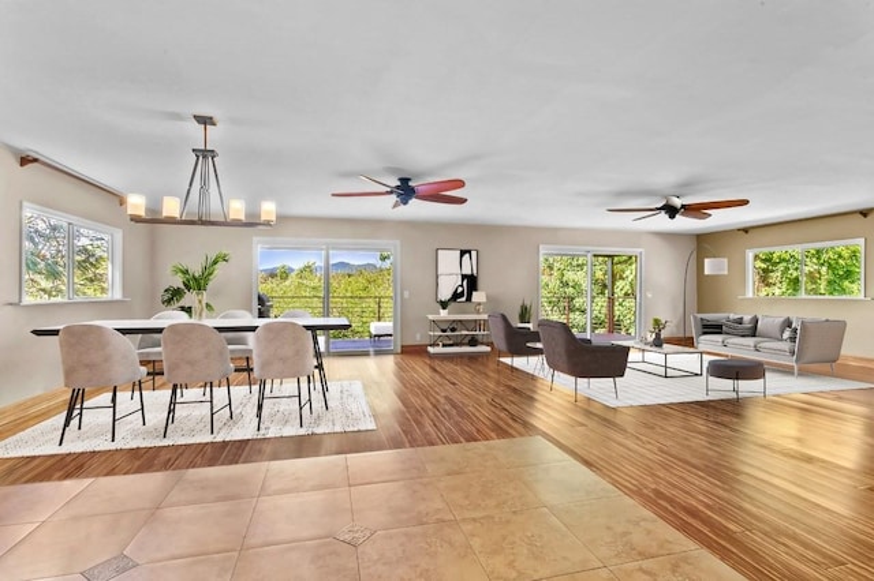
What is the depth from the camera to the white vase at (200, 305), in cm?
475.8
